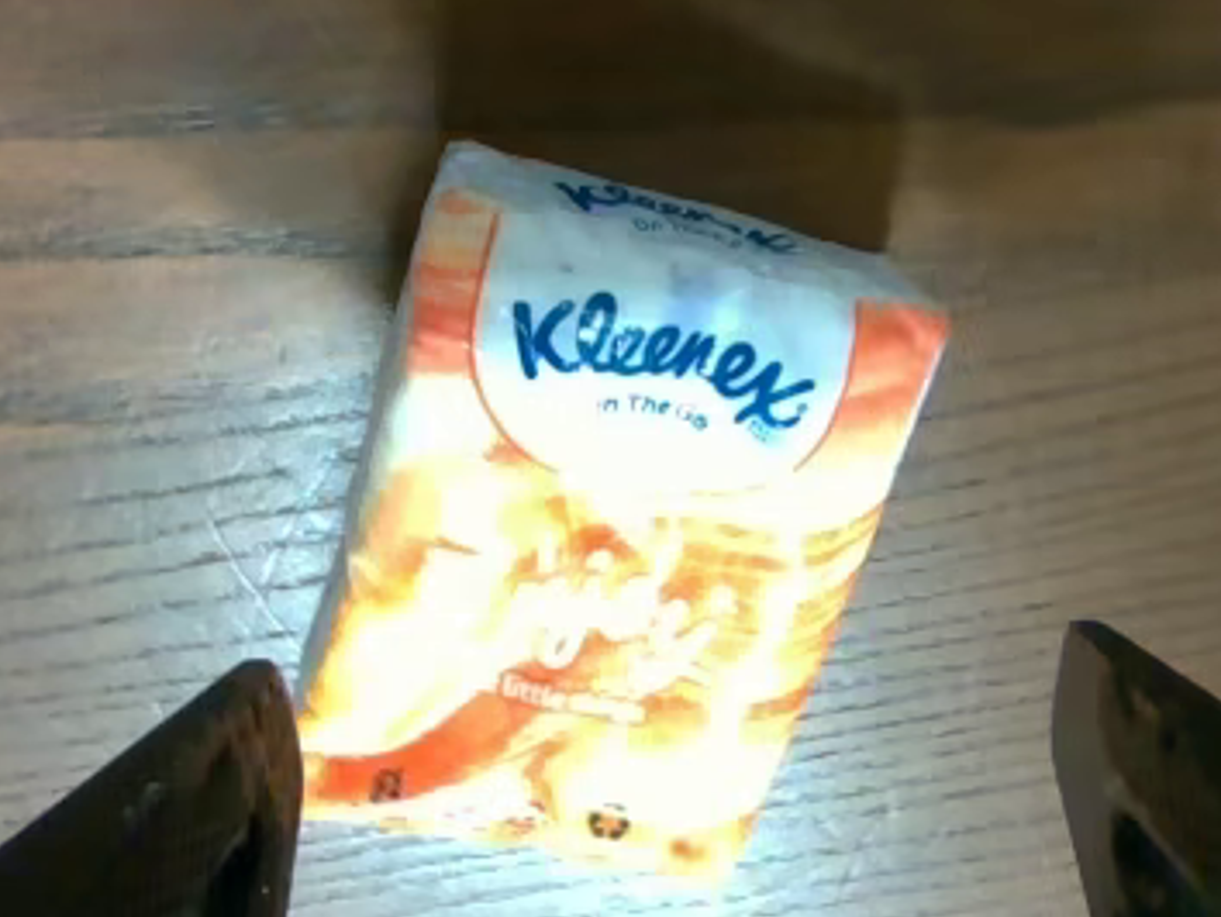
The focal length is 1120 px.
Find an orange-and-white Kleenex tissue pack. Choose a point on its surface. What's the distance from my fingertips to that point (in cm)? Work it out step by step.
Where the fingertips would meet: at (642, 744), depth ~ 9.5 cm
Orange-and-white Kleenex tissue pack: at (660, 374), depth ~ 10.6 cm
Forward = object depth - fingertip depth = 10.6 - 9.5 = 1.1 cm
Right of the fingertips ~ 0.2 cm
Down from the fingertips ~ -3.1 cm
Total distance = sqrt(forward**2 + right**2 + down**2) = sqrt(1.1**2 + 0.2**2 + (-3.1)**2) = 3.3 cm
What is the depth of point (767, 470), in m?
0.109
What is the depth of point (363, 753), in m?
0.116
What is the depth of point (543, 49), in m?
0.125
